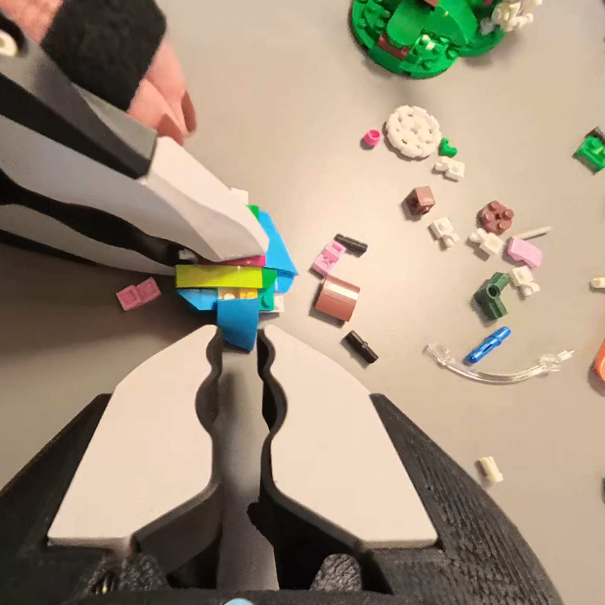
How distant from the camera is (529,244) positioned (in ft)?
0.700

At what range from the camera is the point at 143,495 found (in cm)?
6.3

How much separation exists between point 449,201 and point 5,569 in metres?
0.221

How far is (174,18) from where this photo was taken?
0.680 feet

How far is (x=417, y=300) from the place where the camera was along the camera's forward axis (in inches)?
7.50

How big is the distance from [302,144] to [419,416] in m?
0.138

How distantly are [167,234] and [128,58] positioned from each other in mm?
45

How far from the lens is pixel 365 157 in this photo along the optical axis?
0.211 meters

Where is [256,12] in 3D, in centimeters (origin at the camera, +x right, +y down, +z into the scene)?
(-2.7, -14.8, 22.3)

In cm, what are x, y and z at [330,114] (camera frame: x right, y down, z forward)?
(1.1, -9.1, 21.4)

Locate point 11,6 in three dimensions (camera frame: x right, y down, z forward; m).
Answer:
(-0.066, -0.066, 0.088)

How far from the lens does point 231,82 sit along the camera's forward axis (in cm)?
20.4

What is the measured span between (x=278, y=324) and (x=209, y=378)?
2.87 inches

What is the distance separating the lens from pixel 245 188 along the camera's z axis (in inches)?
7.31

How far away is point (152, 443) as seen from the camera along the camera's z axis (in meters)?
0.074

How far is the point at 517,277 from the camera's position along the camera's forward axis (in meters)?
0.205
